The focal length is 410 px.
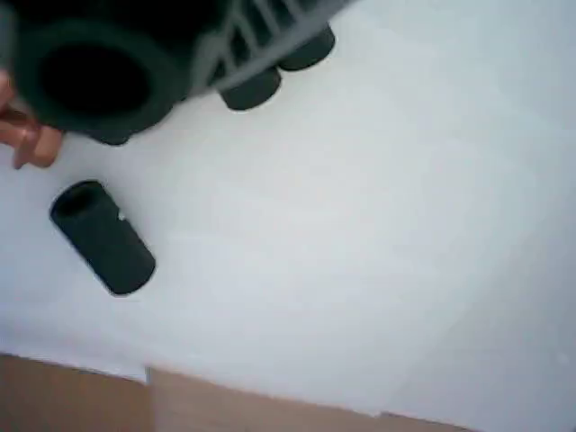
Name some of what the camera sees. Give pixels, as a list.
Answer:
- loose sleeve (99, 238)
- black sleeve (90, 80)

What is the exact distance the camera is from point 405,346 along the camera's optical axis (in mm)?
215

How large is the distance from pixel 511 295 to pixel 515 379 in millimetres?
41

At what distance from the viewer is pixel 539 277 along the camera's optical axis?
214 millimetres

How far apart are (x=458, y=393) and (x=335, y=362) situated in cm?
6.2

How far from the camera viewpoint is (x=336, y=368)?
214 millimetres

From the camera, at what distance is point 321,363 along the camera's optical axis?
215 millimetres

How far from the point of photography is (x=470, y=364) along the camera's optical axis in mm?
210

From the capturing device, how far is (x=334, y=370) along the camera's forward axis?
213 mm

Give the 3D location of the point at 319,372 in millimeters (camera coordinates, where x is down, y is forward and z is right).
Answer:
(85, 214, 19)

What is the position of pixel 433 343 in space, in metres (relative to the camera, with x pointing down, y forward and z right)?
(0.070, 0.215, 0.079)

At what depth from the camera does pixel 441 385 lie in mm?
208

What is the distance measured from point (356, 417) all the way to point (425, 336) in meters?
0.054

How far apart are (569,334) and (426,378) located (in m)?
0.078

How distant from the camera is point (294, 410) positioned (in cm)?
20.7
